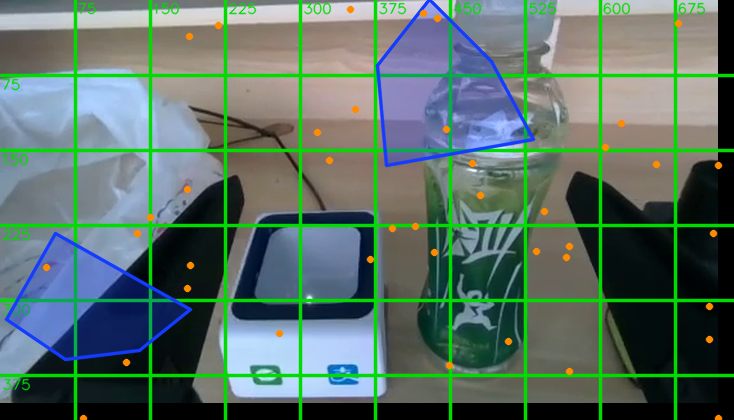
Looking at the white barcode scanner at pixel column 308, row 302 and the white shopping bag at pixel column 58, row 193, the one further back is the white shopping bag.
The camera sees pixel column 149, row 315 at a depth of 0.076m.
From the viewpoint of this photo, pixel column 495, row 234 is 0.202m away.
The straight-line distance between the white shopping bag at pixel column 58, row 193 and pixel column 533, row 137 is 0.523m.
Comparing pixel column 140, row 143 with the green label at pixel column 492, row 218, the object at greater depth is pixel column 140, row 143.
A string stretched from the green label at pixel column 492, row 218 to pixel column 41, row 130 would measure 0.507m.
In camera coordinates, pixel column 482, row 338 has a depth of 0.244m.
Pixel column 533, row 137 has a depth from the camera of 0.174m.
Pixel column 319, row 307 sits 0.252m from the camera.
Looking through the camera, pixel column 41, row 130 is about 0.479m away.
